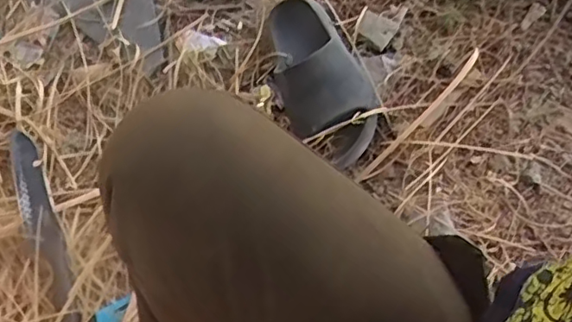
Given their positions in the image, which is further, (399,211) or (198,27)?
(198,27)

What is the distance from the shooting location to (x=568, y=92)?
81.0cm

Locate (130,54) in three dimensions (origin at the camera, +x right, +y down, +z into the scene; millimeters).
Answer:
(-233, -159, 875)

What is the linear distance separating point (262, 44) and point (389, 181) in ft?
0.881

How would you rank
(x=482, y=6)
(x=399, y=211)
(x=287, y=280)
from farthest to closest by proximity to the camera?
(x=482, y=6)
(x=399, y=211)
(x=287, y=280)

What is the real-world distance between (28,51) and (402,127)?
578 millimetres

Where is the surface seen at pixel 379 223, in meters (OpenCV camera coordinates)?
(0.062, 0.041, 0.390)

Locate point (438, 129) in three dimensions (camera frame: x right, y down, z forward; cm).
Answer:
(21.1, -4.3, 81.1)

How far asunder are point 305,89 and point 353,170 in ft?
0.427

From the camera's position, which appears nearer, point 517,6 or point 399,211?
point 399,211

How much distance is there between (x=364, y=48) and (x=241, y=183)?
54.7 centimetres

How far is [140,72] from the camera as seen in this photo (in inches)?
33.63

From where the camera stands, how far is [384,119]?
81.9 cm

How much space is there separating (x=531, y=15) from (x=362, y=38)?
25.3 centimetres

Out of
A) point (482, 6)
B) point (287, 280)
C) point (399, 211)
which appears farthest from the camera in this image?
point (482, 6)

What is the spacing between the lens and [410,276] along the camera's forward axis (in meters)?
0.378

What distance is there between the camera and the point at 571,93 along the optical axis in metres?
0.809

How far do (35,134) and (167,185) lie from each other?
1.834ft

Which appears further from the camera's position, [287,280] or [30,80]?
[30,80]

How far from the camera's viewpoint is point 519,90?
0.801m

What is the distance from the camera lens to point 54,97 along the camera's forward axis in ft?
2.856

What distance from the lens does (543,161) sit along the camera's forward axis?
781mm

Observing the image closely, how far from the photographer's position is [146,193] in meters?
0.365
